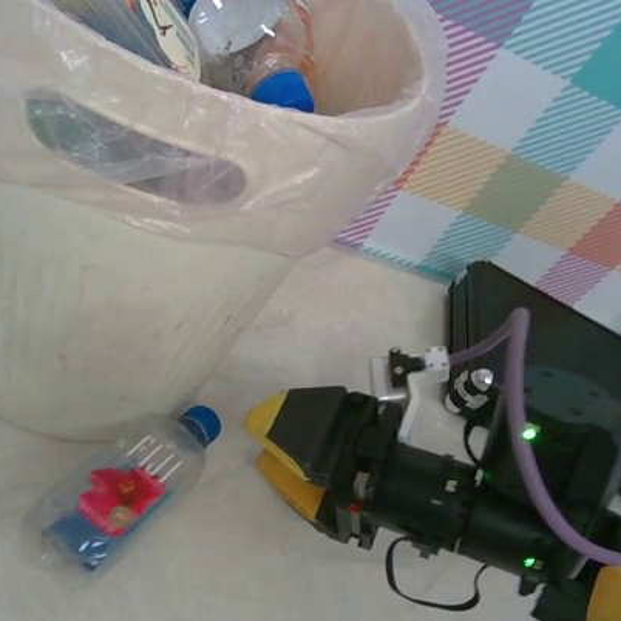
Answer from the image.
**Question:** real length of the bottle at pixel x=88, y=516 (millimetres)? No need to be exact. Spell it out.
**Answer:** one hundred fifty-seven millimetres

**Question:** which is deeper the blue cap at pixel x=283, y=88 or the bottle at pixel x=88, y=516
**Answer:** the bottle

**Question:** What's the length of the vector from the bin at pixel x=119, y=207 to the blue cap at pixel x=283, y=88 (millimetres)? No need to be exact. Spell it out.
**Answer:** one hundred eighteen millimetres

